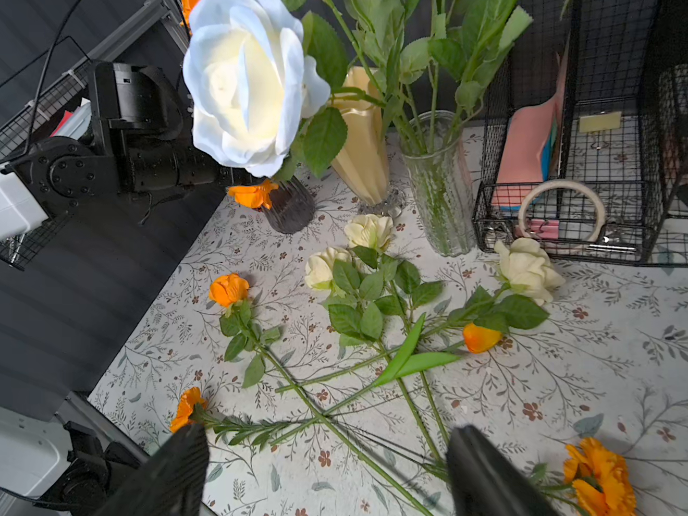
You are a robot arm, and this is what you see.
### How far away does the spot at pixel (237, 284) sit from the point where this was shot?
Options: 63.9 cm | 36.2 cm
63.9 cm

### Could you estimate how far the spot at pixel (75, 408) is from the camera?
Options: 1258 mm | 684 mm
684 mm

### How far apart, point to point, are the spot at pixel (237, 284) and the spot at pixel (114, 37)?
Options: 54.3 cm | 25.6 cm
54.3 cm

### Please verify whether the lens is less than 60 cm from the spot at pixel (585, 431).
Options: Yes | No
Yes

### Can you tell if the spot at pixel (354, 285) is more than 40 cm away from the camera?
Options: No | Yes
Yes

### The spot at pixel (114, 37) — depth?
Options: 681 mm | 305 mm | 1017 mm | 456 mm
681 mm

